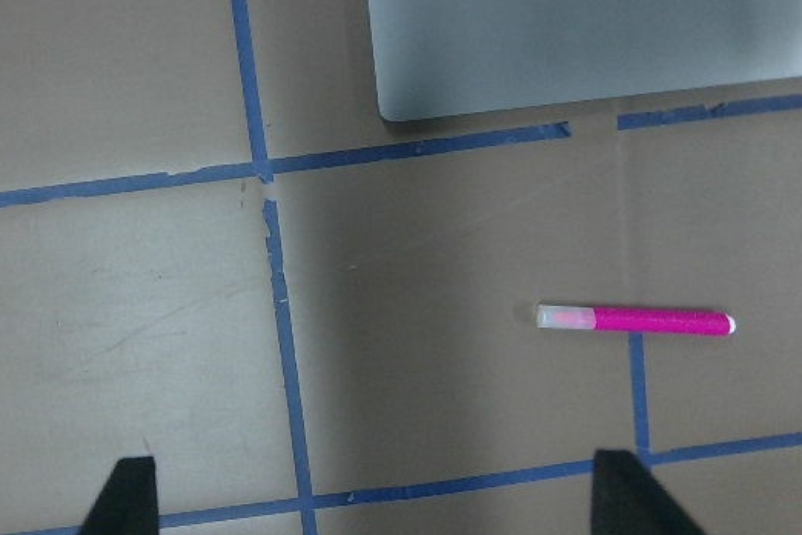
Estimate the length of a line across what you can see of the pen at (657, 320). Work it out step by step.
True span ≈ 13.4 cm
Edges: (536, 315), (734, 324)
Span in pixels = √((734 - 536)² + (324 - 315)²) = 198 px
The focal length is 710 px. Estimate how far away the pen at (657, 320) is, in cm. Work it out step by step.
Depth = focal length × true span / span in pixels = 710 × 13.4 / 198 = 48.1 cm
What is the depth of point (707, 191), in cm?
47.9
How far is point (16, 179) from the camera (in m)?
0.47
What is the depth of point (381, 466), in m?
0.50
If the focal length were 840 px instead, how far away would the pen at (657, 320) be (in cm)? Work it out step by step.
Depth = focal length × true span / span in pixels = 840 × 13.4 / 198 = 56.8 cm
